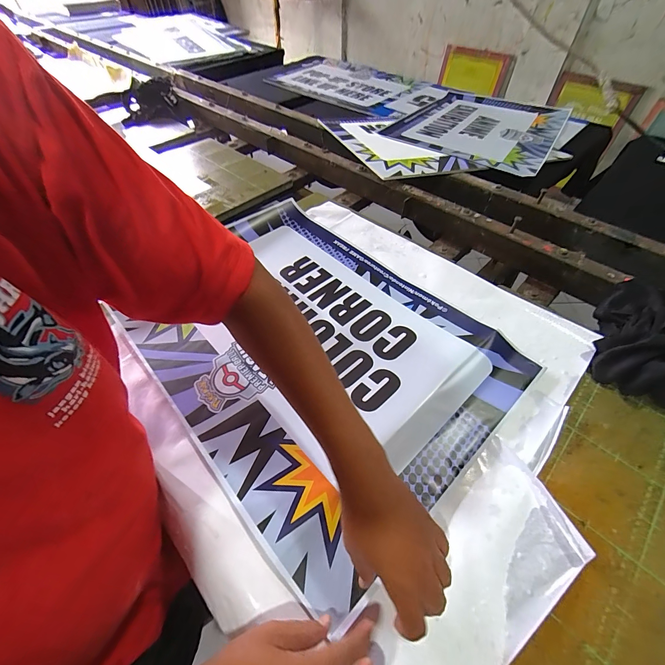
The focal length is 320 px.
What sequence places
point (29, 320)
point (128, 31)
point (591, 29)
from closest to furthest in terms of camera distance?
1. point (29, 320)
2. point (591, 29)
3. point (128, 31)

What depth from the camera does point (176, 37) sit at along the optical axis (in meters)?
1.750

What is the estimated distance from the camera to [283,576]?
32.6 centimetres

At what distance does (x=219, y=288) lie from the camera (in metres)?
0.298

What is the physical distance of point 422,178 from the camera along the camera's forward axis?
734 millimetres

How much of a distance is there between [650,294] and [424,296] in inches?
13.32

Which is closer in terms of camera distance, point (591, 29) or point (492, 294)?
point (492, 294)

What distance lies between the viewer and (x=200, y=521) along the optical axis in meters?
0.360

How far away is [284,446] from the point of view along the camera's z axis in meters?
0.405

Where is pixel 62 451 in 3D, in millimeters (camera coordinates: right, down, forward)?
(-196, 86, 233)

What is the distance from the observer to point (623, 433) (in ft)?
1.363

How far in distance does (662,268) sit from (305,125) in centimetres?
94.8

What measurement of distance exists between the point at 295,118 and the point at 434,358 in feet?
3.058

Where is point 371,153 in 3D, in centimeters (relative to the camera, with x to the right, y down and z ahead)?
(9.5, -44.2, 79.4)

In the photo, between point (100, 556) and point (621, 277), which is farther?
point (621, 277)

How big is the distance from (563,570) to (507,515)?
64 millimetres

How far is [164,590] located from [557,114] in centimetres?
153.4

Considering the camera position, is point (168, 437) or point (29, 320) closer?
point (29, 320)

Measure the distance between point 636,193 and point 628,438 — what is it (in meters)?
0.839

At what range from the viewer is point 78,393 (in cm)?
23.6

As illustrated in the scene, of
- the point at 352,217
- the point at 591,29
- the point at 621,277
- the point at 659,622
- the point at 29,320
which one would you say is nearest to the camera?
the point at 29,320

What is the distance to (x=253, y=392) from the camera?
0.455m

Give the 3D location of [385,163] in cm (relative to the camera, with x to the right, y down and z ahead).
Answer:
(12.4, -39.8, 75.8)
